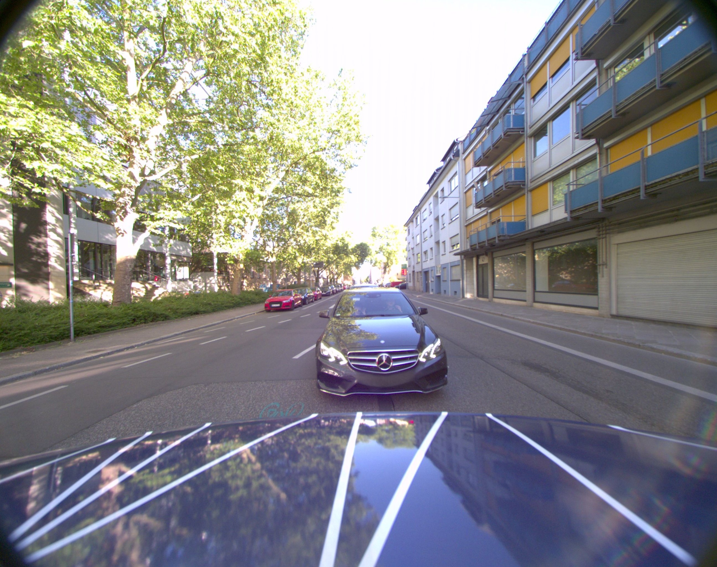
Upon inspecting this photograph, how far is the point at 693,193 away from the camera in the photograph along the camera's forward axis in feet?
19.7

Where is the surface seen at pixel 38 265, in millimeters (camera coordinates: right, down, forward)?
(-16618, -1091, 13003)

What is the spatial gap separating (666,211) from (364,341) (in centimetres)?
972

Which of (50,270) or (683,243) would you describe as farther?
(50,270)

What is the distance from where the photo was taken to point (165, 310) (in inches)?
473

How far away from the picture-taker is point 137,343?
8.03 meters

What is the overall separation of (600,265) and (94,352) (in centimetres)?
1629

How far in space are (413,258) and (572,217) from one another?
35.4m

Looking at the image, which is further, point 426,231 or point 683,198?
point 426,231

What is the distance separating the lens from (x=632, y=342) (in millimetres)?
6316

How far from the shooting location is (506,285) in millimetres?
16770

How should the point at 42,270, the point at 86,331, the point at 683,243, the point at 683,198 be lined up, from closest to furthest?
1. the point at 683,198
2. the point at 683,243
3. the point at 86,331
4. the point at 42,270

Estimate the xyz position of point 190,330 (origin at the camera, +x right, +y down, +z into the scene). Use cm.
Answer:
(-686, 178, 1020)

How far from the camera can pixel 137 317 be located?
974cm

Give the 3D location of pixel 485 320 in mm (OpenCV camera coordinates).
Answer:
(5444, 1494, 10938)

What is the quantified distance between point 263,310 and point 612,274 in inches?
697

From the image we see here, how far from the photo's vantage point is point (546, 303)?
39.5 feet

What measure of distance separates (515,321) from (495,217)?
870 centimetres

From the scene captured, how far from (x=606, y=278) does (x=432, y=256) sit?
23.2 m

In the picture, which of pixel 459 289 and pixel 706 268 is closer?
pixel 706 268

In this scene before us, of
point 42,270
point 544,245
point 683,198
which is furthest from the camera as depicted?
point 42,270

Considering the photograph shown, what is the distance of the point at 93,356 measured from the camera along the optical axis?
264 inches

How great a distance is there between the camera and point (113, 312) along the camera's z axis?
370 inches
